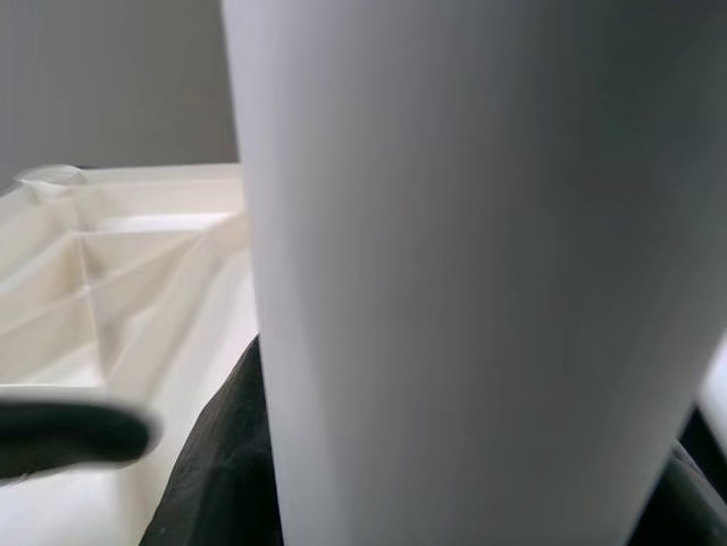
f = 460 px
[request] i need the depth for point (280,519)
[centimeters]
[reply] Approximately 6.8 cm.
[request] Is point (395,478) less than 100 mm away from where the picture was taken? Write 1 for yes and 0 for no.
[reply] 1
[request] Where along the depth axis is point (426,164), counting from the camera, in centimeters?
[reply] Depth: 5.0 cm.
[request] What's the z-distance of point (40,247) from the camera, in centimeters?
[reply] Point (40,247) sits about 32.3 cm away.
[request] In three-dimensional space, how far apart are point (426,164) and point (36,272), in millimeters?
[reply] Roughly 328 mm in a straight line.
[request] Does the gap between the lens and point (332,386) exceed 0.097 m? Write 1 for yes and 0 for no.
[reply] 0
